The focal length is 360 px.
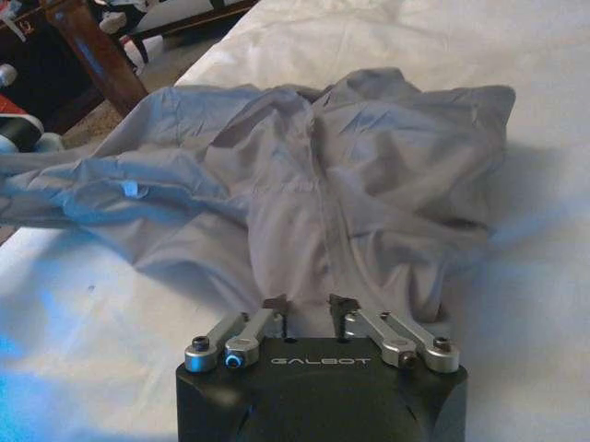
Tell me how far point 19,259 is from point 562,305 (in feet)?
1.905

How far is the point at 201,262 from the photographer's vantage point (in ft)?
1.080

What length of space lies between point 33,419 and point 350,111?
0.412 meters

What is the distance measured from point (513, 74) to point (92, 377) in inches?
22.20

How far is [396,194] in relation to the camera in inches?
10.46

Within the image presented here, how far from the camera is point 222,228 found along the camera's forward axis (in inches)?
14.37

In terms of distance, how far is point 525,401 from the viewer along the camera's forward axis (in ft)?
0.705

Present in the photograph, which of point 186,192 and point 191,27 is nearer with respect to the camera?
point 186,192

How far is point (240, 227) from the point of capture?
0.364 metres

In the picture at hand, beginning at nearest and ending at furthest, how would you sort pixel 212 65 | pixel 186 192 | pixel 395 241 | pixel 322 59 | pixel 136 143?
pixel 395 241 → pixel 186 192 → pixel 136 143 → pixel 322 59 → pixel 212 65

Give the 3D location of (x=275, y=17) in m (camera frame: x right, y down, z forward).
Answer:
(-0.037, -0.515, 0.893)

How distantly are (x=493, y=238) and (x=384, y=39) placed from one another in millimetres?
457

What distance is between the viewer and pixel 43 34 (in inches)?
110.44

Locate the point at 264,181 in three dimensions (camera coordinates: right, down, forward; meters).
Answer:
(-0.024, -0.039, 0.336)

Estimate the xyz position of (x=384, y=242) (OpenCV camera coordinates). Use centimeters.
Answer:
(6.4, 1.3, 24.3)

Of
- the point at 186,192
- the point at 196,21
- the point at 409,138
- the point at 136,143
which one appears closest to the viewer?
the point at 409,138

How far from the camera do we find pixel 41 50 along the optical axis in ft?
9.178

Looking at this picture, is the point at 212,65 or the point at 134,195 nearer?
the point at 134,195

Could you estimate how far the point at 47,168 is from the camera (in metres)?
0.452

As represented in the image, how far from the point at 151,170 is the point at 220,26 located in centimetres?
373.2

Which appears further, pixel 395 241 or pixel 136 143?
pixel 136 143

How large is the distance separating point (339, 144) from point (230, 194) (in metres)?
0.119

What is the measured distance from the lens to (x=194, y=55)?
3.289 m
